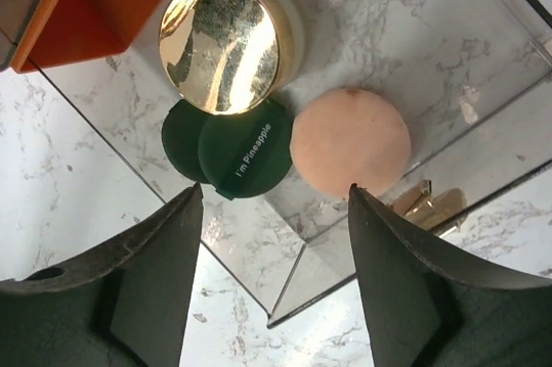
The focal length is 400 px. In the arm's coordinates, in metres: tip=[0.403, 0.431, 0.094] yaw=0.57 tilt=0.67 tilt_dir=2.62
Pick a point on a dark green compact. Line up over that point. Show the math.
Dark green compact: at (228, 150)
Going straight down, the gripper lands at: (314, 152)
Gap right in the picture ≈ -0.040 m
Gap up in the picture ≈ 0.003 m
Picture right, in the arm's axes = (cos(yaw), sin(yaw)) = (cos(0.57), sin(0.57)) = (0.842, 0.540)
Picture up, in the arm's axes = (-sin(yaw), cos(yaw)) = (-0.540, 0.842)
Move = gap right · picture right + gap up · picture up = -0.040 · (0.842, 0.540) + 0.003 · (-0.540, 0.842) = (-0.035, -0.019) m
Target = tip + move = (0.403, 0.431) + (-0.035, -0.019) = (0.368, 0.412) m
Distance to move = √((-0.035)² + (-0.019)²) = 0.040 m
Lined up before the move (within 0.02 m)? 0.040 ≥ 0.02, so no
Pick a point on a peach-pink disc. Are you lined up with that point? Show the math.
Peach-pink disc: at (350, 142)
Going straight down, the gripper lands at: (314, 152)
Gap right in the picture ≈ 0.018 m
Gap up in the picture ≈ 0.008 m
Picture right, in the arm's axes = (cos(yaw), sin(yaw)) = (cos(0.57), sin(0.57)) = (0.842, 0.540)
Picture up, in the arm's axes = (-sin(yaw), cos(yaw)) = (-0.540, 0.842)
Move = gap right · picture right + gap up · picture up = 0.018 · (0.842, 0.540) + 0.008 · (-0.540, 0.842) = (0.011, 0.016) m
Target = tip + move = (0.403, 0.431) + (0.011, 0.016) = (0.414, 0.447) m
Distance to move = √(0.011² + 0.016²) = 0.019 m
Lined up (within 0.02 m)? 0.019 < 0.02, so yes
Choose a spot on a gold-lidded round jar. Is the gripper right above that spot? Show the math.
Gold-lidded round jar: at (225, 46)
Going straight down, the gripper lands at: (314, 152)
Gap right in the picture ≈ -0.028 m
Gap up in the picture ≈ 0.053 m
Picture right, in the arm's axes = (cos(yaw), sin(yaw)) = (cos(0.57), sin(0.57)) = (0.842, 0.540)
Picture up, in the arm's axes = (-sin(yaw), cos(yaw)) = (-0.540, 0.842)
Move = gap right · picture right + gap up · picture up = -0.028 · (0.842, 0.540) + 0.053 · (-0.540, 0.842) = (-0.052, 0.030) m
Target = tip + move = (0.403, 0.431) + (-0.052, 0.030) = (0.351, 0.461) m
Distance to move = √((-0.052)² + 0.030²) = 0.060 m
Lined up (within 0.02 m)? 0.060 ≥ 0.02, so no
